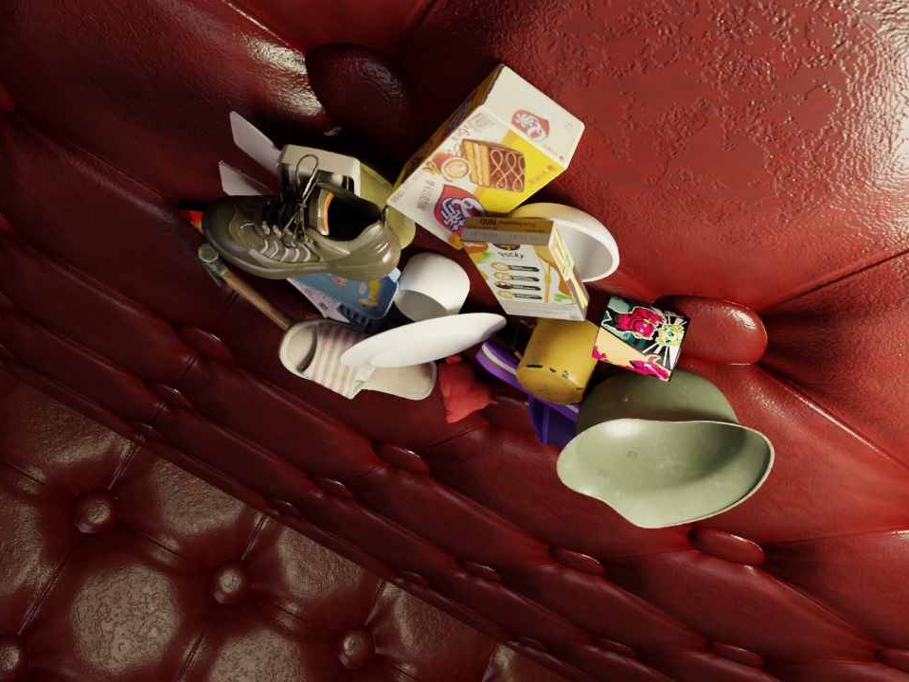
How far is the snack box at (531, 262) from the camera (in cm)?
100.4
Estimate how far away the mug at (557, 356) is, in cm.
118.1
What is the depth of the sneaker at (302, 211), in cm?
98.5
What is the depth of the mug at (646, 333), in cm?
108.5
